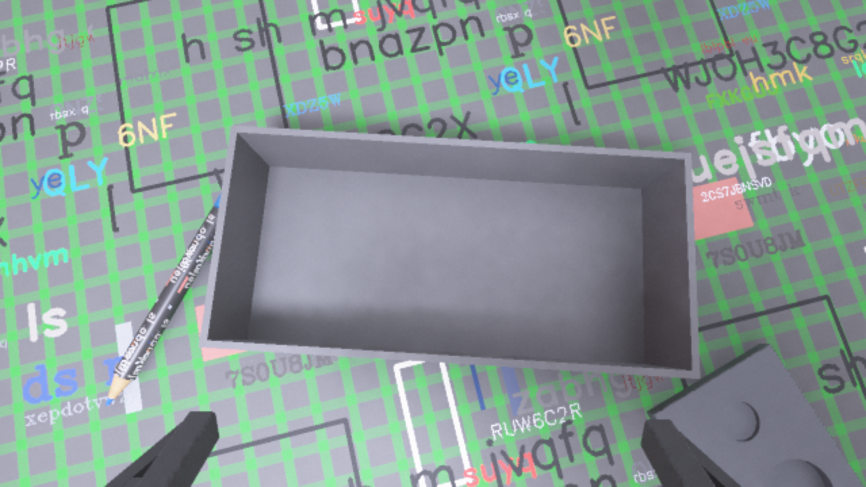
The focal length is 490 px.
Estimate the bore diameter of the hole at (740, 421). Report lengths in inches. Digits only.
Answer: 0.8
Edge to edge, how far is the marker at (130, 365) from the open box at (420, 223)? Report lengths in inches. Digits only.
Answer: 0.4
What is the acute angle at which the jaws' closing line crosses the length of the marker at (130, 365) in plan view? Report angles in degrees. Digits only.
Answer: 65
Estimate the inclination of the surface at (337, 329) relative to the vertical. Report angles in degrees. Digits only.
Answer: 90
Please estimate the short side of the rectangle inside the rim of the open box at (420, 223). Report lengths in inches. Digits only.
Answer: 4.0
